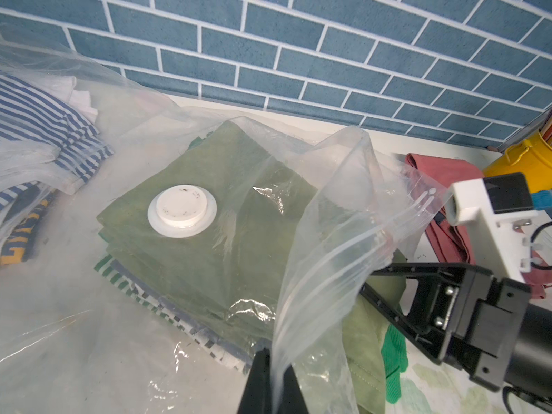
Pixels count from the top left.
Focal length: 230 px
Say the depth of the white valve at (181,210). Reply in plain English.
Seen from the camera, the white valve at (181,210) lies at a depth of 21.7 cm.
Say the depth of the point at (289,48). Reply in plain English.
Seen from the camera, the point at (289,48) lies at a depth of 37.8 cm.
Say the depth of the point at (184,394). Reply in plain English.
Seen from the camera, the point at (184,394) lies at a depth of 19.4 cm.
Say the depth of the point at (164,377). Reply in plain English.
Seen from the camera, the point at (164,377) lies at a depth of 19.6 cm.
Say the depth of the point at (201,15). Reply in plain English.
Seen from the camera, the point at (201,15) lies at a depth of 33.1 cm.
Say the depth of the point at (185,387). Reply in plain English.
Seen from the camera, the point at (185,387) lies at a depth of 19.6 cm.
